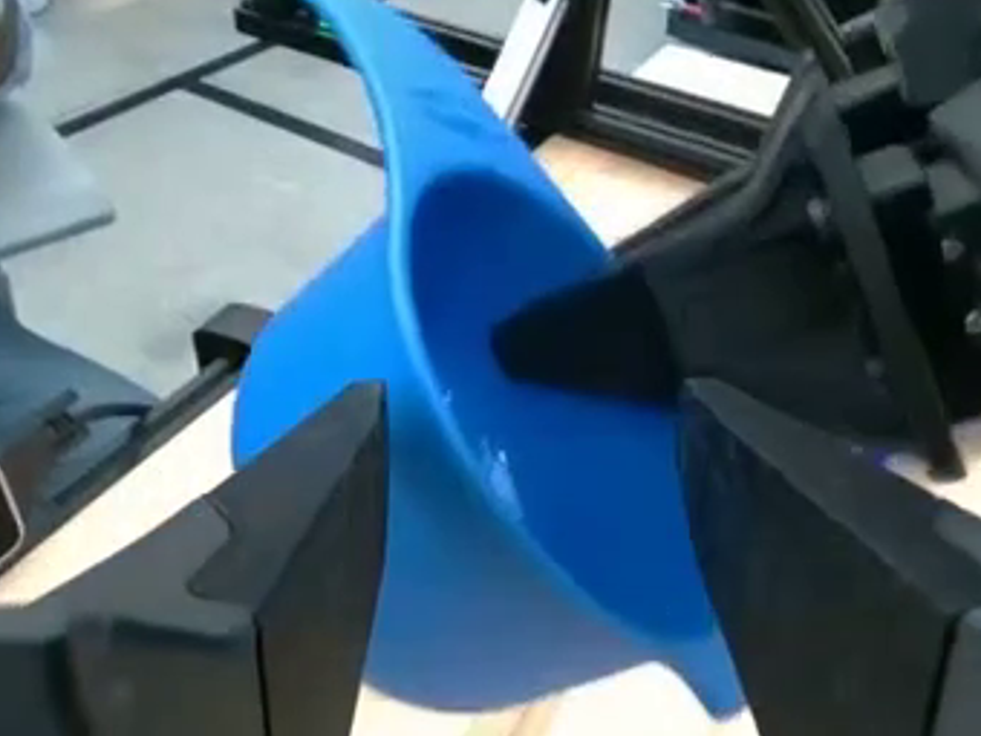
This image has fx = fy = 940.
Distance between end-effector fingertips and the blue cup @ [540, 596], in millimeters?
23 millimeters
